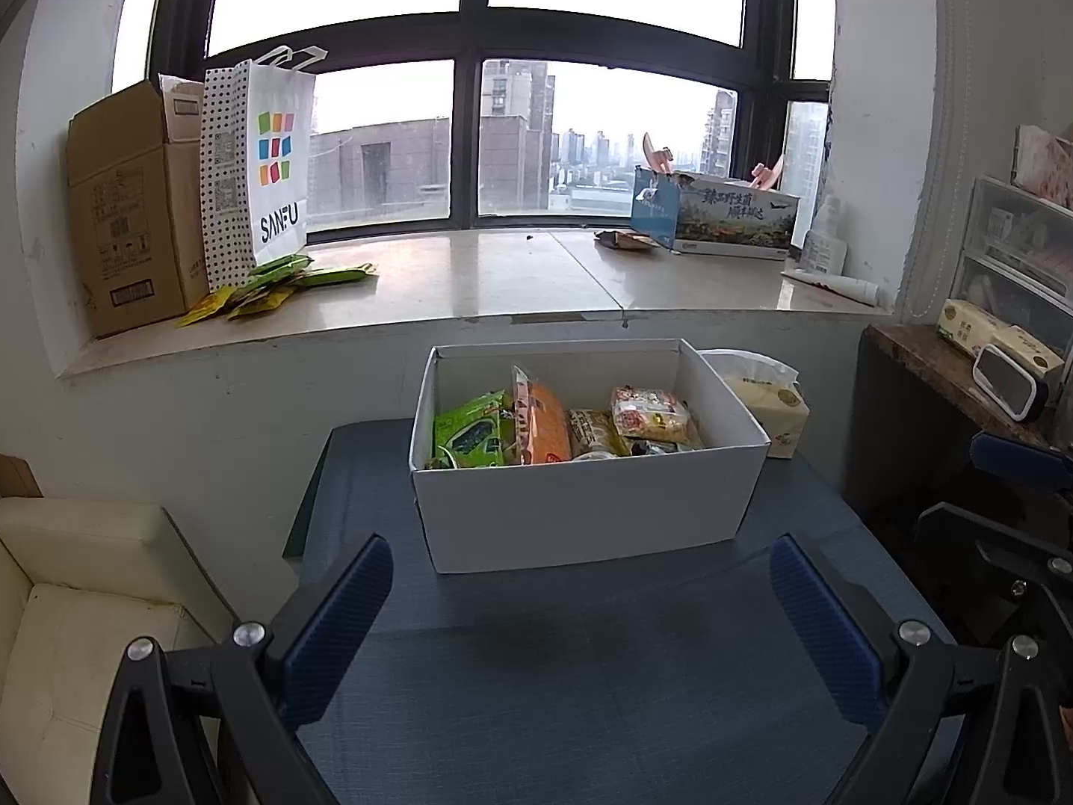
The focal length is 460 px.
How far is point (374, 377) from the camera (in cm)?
51.9
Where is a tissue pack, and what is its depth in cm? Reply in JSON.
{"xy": [772, 407], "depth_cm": 49.9}
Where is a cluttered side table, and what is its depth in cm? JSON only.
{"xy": [932, 369], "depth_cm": 56.4}
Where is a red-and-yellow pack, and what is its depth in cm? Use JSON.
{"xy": [652, 411], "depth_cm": 45.5}
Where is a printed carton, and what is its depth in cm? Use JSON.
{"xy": [727, 217], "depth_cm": 85.2}
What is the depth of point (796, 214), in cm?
88.8
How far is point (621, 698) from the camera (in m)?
0.28
